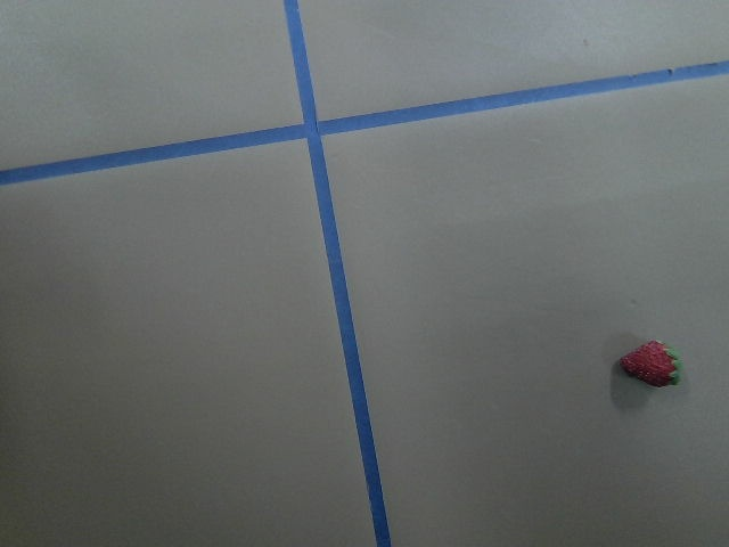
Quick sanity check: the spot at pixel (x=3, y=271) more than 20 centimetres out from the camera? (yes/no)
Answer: yes
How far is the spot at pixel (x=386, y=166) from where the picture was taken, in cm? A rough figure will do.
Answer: 37 centimetres
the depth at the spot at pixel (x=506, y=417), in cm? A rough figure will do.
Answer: 37 centimetres
